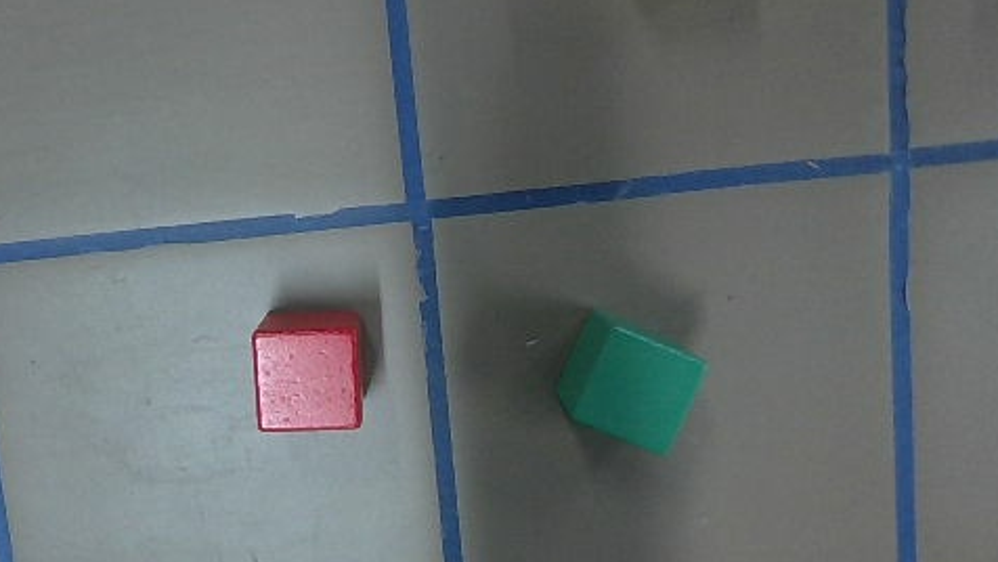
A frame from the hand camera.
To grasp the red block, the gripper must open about 0.051 metres.
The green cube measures 0.059 metres across.
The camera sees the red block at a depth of 0.455 metres.
